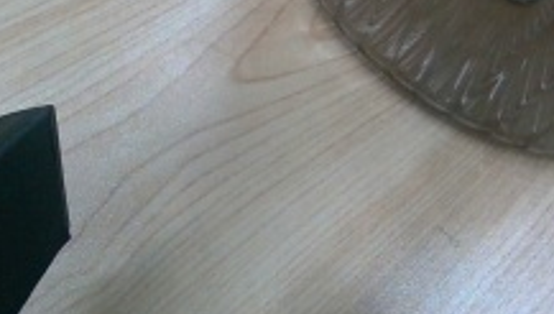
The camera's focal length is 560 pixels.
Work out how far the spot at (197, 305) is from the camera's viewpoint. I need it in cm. 12.1 cm
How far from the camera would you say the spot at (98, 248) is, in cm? 12.1 cm
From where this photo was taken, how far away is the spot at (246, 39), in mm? 155 mm
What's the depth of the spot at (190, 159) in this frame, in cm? 13.5 cm
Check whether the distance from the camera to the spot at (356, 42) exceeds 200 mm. nope
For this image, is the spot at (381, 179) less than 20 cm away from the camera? yep
